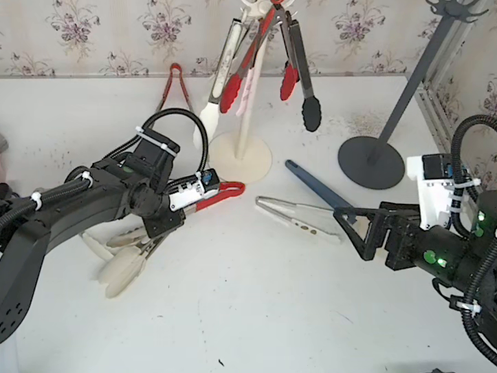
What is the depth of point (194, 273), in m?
0.919
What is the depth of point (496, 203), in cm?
52.3
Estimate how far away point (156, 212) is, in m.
0.806
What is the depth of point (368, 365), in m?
0.816
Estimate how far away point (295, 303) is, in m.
0.877
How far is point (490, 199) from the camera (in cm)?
53.2
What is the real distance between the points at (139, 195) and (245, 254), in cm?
34.0
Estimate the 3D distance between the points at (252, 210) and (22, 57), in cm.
66.7
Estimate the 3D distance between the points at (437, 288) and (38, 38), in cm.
95.3
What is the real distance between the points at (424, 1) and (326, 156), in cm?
41.0
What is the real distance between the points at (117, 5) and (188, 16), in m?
0.165
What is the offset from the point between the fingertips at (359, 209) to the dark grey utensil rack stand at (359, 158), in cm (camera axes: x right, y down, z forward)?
14.6, -4.4, 40.2
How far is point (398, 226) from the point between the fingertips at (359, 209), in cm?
10.2
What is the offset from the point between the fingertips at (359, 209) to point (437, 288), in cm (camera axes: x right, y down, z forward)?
5.8, 7.7, -10.1
